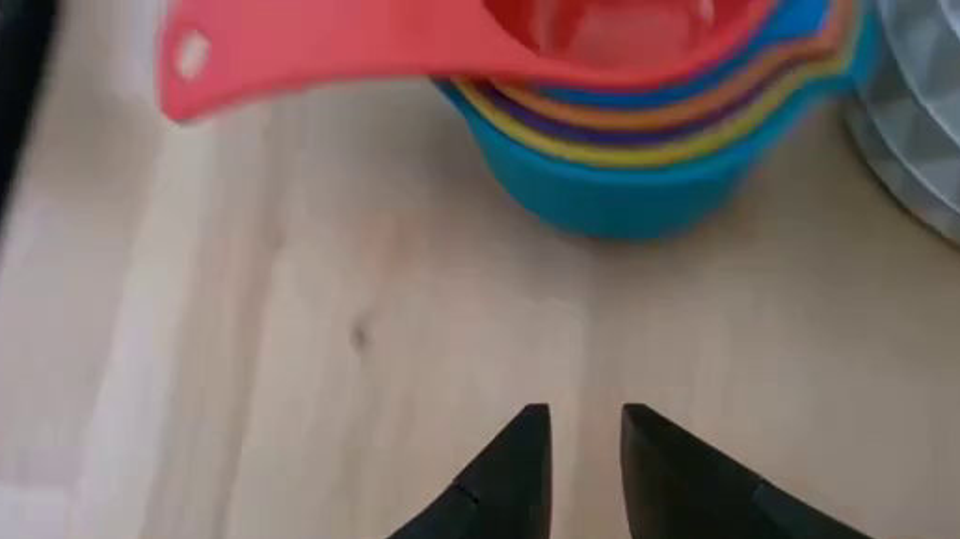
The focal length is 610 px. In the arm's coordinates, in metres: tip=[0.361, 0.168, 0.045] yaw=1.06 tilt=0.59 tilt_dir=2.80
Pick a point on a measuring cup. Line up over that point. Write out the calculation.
Measuring cup: at (447, 39)
Where the gripper would land: (599, 446)
Gap right in the image ≈ -0.024 m
Gap up in the image ≈ 0.067 m
Image right, in the arm's axes = (cos(yaw), sin(yaw)) = (cos(1.06), sin(1.06)) = (0.489, 0.872)
Image up, in the arm's axes = (-sin(yaw), cos(yaw)) = (-0.872, 0.489)
Move = gap right · image right + gap up · image up = -0.024 · (0.489, 0.872) + 0.067 · (-0.872, 0.489) = (-0.070, 0.012) m
Goal = tip + move = (0.361, 0.168) + (-0.070, 0.012) = (0.291, 0.180) m
Distance to move = √((-0.070)² + 0.012²) = 0.071 m
Lined up to begin with (within 0.02 m)? 0.071 ≥ 0.02, so no
